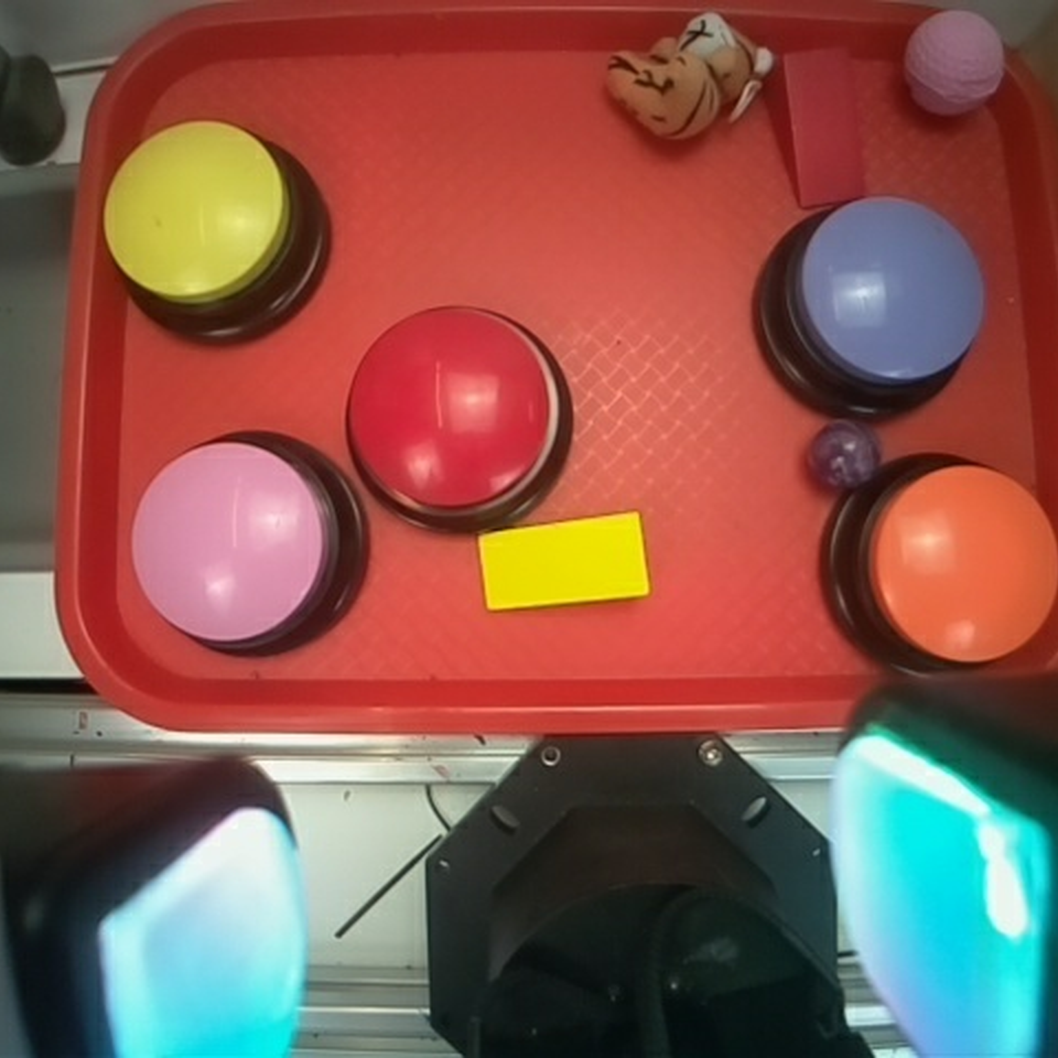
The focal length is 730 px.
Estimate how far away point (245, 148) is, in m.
0.270
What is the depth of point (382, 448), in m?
0.261
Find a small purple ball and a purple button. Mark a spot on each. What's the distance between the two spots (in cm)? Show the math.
Small purple ball: at (845, 457), depth ≈ 27.0 cm
Purple button: at (884, 294), depth ≈ 26.3 cm
Offset in the image plane ≈ 6.1 cm
Depth offset = 27.0 − 26.3 = 0.7 cm
Straight-line distance = √(offset in the image plane² + depth offset²) = √(6.1² + 0.7²) = 6.1 cm
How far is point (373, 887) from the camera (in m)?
0.290
